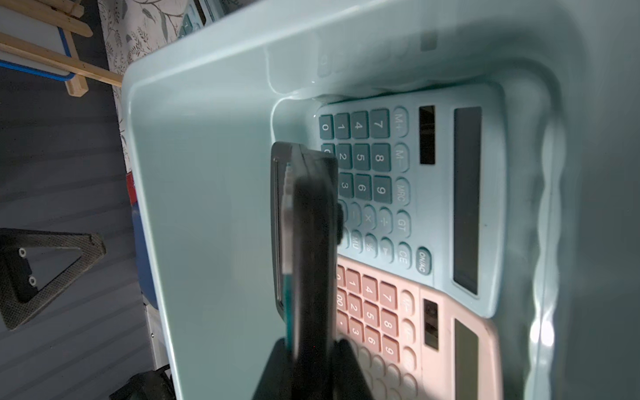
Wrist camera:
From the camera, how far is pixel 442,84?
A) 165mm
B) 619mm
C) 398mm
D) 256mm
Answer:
A)
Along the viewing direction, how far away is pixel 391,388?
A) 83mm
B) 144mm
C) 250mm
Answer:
C)
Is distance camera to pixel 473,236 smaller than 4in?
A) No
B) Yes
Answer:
A)
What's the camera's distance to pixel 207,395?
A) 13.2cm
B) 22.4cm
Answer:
B)
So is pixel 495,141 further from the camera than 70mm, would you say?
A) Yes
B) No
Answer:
A)
